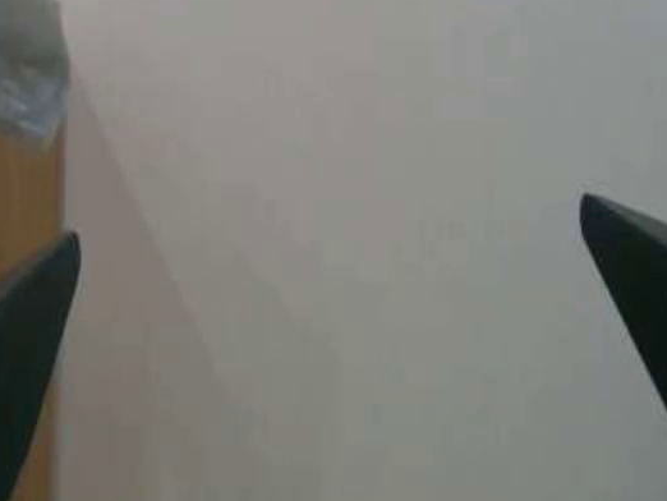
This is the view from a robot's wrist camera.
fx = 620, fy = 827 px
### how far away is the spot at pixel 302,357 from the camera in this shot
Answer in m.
About 0.712 m

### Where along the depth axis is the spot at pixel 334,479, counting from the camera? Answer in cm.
About 74.3 cm

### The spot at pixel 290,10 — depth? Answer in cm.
About 64.3 cm

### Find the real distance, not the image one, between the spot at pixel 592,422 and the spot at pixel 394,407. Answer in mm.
About 226 mm

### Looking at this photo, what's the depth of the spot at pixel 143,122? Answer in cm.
About 65.2 cm

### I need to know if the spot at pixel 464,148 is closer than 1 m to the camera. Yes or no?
Yes

